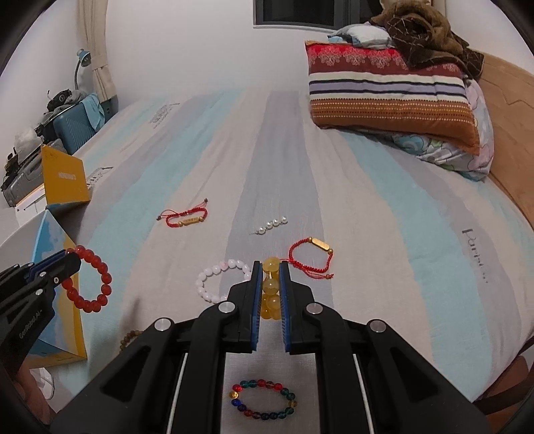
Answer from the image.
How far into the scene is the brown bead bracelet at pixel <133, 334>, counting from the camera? 0.190 metres
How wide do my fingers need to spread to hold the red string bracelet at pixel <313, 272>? 0.063 metres
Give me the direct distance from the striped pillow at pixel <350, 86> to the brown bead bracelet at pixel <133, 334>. 0.854 metres
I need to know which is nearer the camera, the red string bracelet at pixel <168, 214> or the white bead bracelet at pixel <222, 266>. the white bead bracelet
